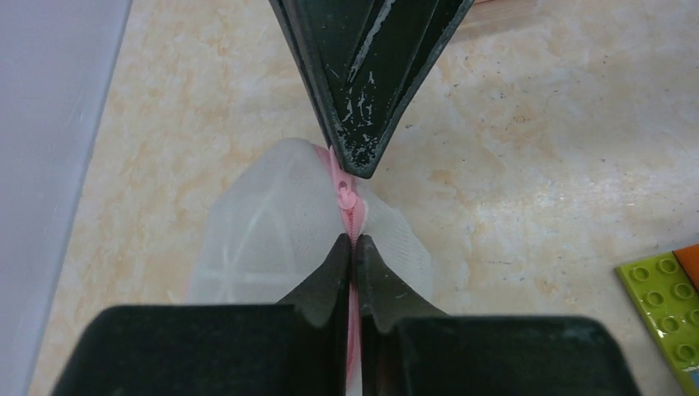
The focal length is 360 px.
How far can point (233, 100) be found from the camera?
39.8 cm

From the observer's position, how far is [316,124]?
0.354 meters

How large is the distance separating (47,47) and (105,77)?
0.218 ft

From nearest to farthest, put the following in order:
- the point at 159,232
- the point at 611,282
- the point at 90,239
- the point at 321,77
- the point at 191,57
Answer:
the point at 321,77
the point at 611,282
the point at 159,232
the point at 90,239
the point at 191,57

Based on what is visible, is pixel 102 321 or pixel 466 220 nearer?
pixel 102 321

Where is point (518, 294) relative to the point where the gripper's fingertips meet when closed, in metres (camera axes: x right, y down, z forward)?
(0.118, 0.050, 0.107)

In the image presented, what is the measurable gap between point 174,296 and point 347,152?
29.7cm

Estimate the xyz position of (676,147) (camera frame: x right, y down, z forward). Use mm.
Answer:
(231, -36, 253)

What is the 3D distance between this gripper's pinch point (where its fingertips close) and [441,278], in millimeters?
148

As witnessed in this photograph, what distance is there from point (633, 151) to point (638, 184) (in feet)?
0.085

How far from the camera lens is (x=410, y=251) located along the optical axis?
27.1cm

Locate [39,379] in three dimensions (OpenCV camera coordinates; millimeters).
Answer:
(-26, 15, 30)

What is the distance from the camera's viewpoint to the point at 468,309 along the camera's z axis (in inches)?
2.91

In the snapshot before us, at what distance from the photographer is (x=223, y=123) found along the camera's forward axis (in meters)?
0.392

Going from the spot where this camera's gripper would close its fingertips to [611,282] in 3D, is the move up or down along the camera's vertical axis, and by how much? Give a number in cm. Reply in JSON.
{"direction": "down", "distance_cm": 3.8}

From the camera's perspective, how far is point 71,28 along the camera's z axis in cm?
46.3

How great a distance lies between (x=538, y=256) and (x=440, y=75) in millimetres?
179

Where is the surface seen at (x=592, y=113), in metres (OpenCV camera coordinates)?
(0.187, -0.067, 0.278)

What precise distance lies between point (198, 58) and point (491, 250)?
1.320 ft

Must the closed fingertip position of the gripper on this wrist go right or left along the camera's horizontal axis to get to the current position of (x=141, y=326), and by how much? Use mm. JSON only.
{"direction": "left", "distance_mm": 20}

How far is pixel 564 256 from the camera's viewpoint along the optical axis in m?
0.254

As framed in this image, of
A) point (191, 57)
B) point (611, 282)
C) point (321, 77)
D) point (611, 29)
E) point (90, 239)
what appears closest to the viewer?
point (321, 77)

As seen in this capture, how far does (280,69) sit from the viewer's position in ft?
1.282

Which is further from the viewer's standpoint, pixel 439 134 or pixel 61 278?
pixel 61 278

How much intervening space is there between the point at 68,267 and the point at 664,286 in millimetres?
550

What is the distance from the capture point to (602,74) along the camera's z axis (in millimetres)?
284
